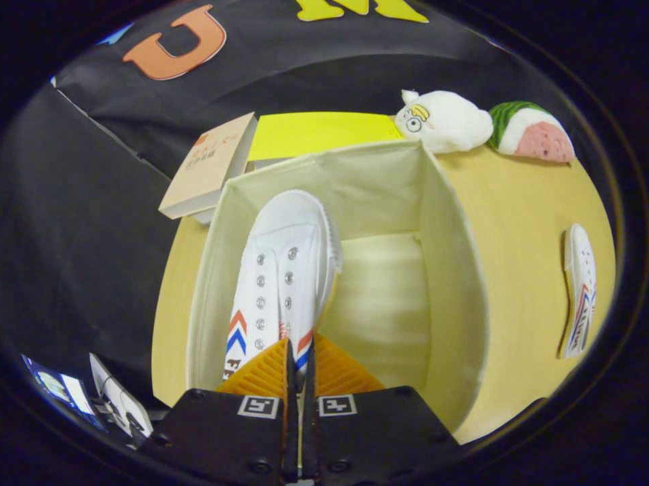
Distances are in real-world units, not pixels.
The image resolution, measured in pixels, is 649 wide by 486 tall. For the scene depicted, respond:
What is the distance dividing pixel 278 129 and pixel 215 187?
0.568 ft

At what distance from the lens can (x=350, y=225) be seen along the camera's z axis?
27.1 centimetres

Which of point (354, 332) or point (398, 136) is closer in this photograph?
point (354, 332)

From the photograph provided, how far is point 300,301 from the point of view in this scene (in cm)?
12.2

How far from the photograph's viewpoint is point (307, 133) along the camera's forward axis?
1.060 ft

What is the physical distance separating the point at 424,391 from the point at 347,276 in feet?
0.66

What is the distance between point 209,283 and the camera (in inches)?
6.07

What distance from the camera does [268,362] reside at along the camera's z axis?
0.10 m

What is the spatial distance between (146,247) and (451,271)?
829 mm

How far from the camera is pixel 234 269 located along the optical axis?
7.37 inches

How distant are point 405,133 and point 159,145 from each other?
2.314 ft

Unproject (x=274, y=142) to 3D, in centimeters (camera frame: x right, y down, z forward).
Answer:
(-7.6, -19.0, 31.3)

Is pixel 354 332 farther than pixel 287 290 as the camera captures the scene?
Yes

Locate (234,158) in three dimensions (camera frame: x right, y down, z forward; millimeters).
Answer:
(-140, -157, 303)

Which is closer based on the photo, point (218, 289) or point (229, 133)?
point (218, 289)

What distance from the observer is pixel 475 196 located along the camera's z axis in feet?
0.94

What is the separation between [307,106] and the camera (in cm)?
47.7

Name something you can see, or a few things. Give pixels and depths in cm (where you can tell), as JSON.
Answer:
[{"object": "single open storage box", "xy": [457, 283], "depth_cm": 13.4}, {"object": "table", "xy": [524, 209]}]
